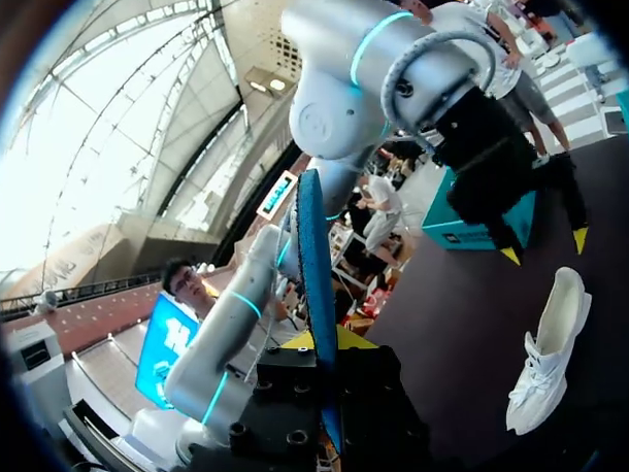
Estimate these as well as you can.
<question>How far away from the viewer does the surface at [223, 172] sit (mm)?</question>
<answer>Around 6110 millimeters.</answer>
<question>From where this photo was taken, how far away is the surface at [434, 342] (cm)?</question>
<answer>About 49.5 centimeters.</answer>
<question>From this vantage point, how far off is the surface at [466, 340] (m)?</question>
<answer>It's about 0.395 meters away.</answer>
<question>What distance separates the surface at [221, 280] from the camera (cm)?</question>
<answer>It's about 554.6 centimeters away.</answer>
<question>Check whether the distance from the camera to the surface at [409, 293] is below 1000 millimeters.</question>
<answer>yes</answer>
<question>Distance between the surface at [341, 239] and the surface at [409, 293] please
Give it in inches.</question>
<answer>~80.8 inches</answer>
